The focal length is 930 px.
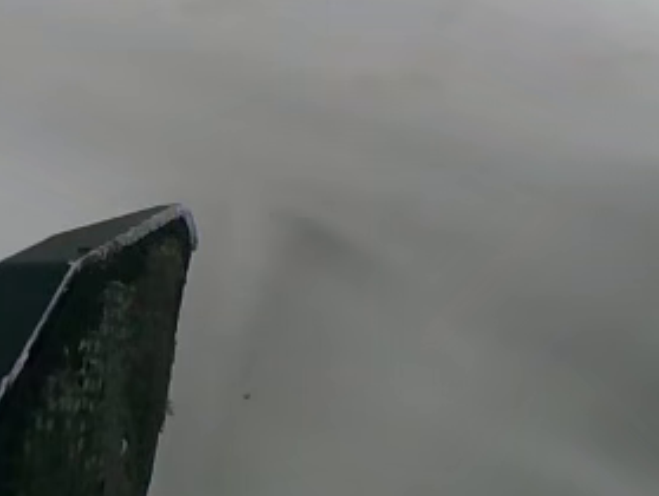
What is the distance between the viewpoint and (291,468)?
4.55 inches

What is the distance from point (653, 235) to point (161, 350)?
0.07 m

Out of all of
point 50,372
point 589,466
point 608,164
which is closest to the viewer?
point 50,372

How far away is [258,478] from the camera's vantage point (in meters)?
0.12

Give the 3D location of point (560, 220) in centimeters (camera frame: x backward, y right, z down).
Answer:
(-13.1, 3.3, -0.4)

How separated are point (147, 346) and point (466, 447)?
0.151ft

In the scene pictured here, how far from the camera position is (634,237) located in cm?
12.8

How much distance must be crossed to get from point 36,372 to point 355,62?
0.306 feet

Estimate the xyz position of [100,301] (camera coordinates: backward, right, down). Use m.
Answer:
(-0.078, -0.019, 0.004)

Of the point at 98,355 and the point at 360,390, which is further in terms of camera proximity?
the point at 360,390

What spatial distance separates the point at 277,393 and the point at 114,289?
0.04 metres

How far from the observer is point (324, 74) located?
0.485 ft

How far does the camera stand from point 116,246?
83mm

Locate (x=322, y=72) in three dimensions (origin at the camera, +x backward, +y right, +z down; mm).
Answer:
(-148, -1, -28)

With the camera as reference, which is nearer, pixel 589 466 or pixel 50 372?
pixel 50 372

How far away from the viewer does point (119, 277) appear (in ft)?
0.27

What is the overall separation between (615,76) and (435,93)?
29mm

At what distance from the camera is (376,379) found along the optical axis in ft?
0.40

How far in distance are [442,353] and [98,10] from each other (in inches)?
3.31

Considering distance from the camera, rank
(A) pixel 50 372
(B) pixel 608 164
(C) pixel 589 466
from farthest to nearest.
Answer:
(B) pixel 608 164 → (C) pixel 589 466 → (A) pixel 50 372

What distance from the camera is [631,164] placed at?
13.5 centimetres

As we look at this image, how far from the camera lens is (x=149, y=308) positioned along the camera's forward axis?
0.298 feet

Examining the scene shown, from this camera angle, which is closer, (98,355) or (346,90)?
(98,355)
